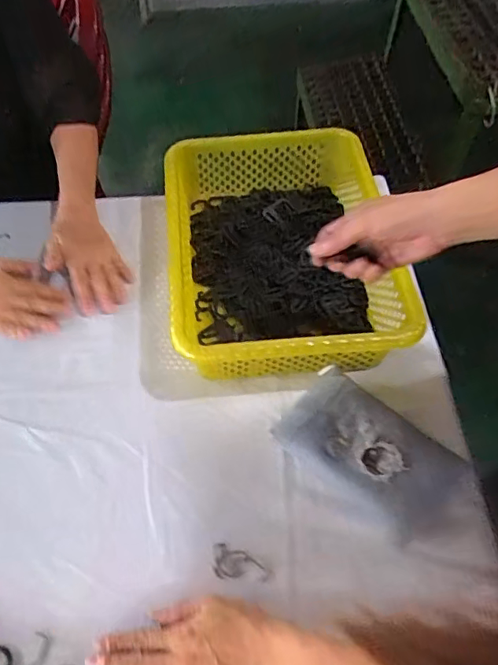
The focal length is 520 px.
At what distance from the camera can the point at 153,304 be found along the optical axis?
26.06 inches

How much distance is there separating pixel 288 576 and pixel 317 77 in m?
1.559

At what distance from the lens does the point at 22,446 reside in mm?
536

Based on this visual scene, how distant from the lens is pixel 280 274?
2.166 ft

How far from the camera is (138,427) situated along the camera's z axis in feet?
1.827

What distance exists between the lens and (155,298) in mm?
667

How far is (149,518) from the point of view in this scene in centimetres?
49.8

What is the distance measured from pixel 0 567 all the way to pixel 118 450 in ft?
0.511

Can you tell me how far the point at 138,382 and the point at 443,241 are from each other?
342 mm

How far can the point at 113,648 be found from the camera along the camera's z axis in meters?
0.421

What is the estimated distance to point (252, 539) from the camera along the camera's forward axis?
1.594ft

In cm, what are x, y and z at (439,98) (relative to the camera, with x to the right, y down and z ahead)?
(63.4, -78.6, 190.3)

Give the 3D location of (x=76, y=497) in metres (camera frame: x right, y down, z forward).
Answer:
(-0.176, 0.169, 0.508)

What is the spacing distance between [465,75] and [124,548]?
77.08 inches

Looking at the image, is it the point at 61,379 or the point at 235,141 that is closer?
the point at 61,379

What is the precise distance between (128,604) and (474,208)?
0.444m

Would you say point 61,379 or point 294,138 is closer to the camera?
point 61,379

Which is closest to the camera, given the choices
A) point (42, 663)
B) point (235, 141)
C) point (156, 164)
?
point (42, 663)

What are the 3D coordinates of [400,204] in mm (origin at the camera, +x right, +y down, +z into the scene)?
(126, -107, 468)

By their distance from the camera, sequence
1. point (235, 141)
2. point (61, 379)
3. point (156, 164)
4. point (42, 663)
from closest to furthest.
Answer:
point (42, 663)
point (61, 379)
point (235, 141)
point (156, 164)

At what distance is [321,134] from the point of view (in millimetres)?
727

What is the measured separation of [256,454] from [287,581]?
0.125 m

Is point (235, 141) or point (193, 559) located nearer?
point (193, 559)
